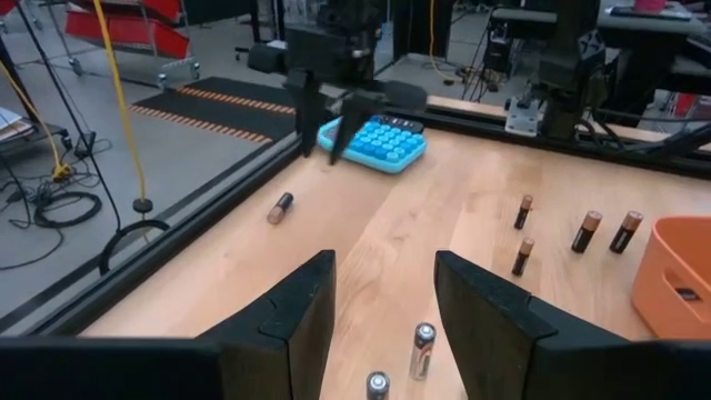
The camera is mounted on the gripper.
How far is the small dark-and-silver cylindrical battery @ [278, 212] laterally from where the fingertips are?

105 mm left or so.

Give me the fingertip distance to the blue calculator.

Distance is 449 mm.

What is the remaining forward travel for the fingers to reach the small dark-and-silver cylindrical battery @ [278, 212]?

Looks like 295 mm.

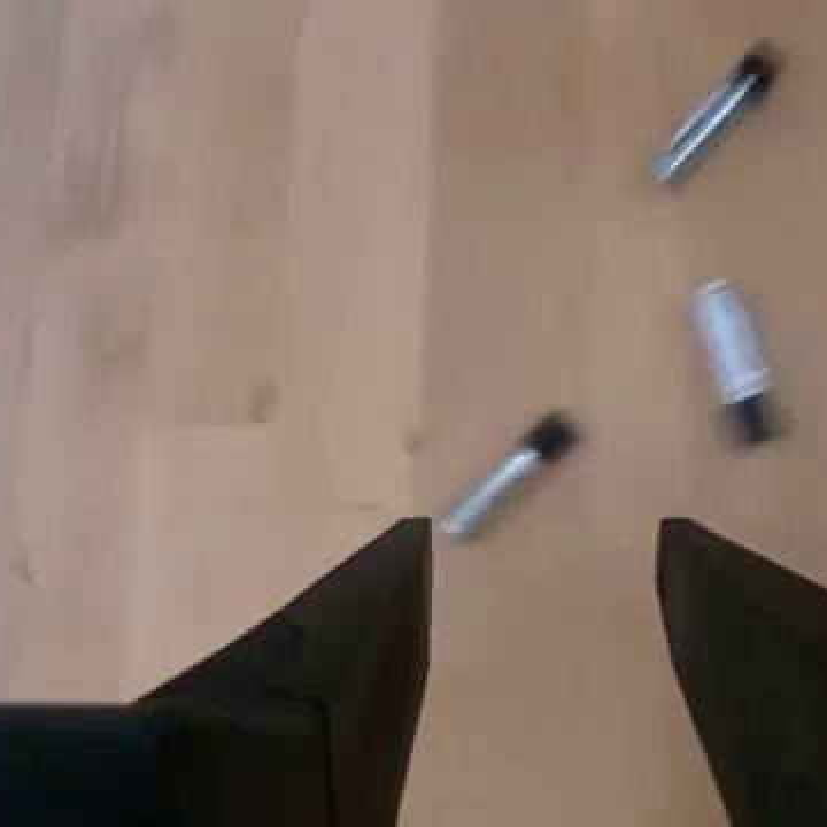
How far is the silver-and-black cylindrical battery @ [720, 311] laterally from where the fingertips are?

51 mm right or so.

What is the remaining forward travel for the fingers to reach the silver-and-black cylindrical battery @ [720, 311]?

Looks like 103 mm.

